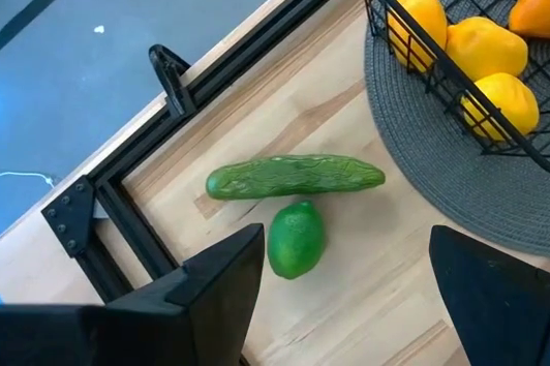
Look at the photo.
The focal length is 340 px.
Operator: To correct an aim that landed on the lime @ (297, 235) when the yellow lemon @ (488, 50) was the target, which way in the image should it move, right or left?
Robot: right
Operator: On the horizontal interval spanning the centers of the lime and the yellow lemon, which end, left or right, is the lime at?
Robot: left
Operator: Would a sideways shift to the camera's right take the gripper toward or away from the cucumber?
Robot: away from
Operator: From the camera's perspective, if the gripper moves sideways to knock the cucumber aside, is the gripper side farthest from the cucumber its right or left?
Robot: right
